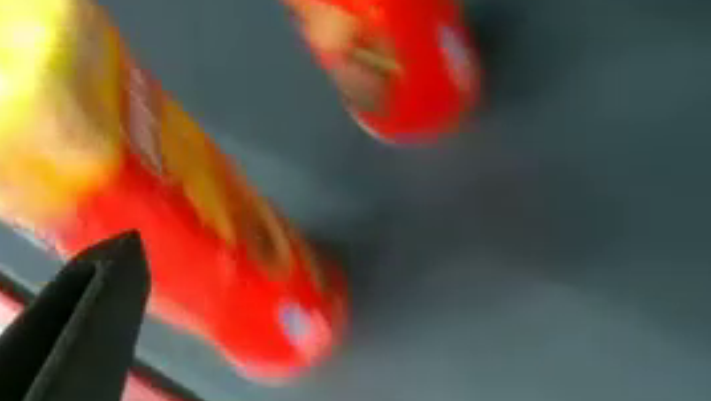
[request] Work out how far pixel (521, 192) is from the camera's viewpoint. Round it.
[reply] 39 cm.
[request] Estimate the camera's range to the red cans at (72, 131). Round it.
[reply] 23 cm.
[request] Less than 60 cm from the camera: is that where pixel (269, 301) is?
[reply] Yes.
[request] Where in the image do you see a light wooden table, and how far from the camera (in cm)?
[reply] Not in frame.
